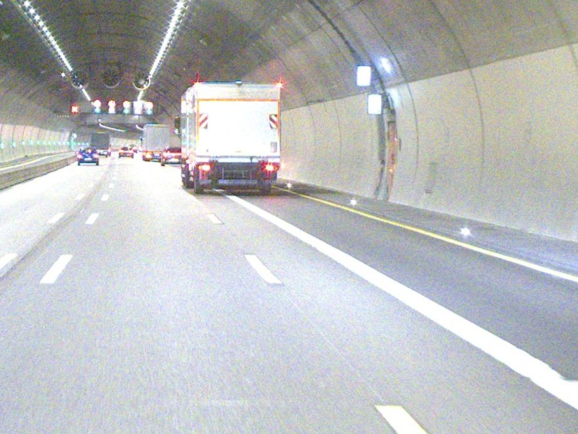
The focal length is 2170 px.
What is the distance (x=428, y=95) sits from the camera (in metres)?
53.4

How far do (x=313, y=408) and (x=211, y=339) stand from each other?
4.36m

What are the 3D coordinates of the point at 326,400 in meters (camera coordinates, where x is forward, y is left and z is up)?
(13.08, -0.23, -1.09)

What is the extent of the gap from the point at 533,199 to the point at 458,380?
2487 centimetres

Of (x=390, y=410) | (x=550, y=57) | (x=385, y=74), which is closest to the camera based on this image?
(x=390, y=410)

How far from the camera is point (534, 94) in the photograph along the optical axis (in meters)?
38.8

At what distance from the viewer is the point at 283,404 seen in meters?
12.8

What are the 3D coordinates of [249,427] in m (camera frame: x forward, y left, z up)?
(11.66, 0.22, -1.12)

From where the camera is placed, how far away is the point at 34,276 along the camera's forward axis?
81.1 feet

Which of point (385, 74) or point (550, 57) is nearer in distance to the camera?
point (550, 57)

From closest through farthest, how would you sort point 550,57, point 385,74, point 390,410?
1. point 390,410
2. point 550,57
3. point 385,74

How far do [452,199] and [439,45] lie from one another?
12.2ft

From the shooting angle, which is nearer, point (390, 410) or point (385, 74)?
point (390, 410)

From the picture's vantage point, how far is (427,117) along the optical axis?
54.7 m

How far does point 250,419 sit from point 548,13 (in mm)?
23515

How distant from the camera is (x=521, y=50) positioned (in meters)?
38.8

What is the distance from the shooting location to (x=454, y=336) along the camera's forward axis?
18.0m

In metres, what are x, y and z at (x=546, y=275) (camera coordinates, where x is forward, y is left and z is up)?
(26.97, -3.17, -0.71)

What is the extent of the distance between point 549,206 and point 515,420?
82.2 feet

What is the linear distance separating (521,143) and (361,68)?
24564 millimetres

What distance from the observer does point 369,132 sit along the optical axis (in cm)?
7010

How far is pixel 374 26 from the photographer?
5642cm
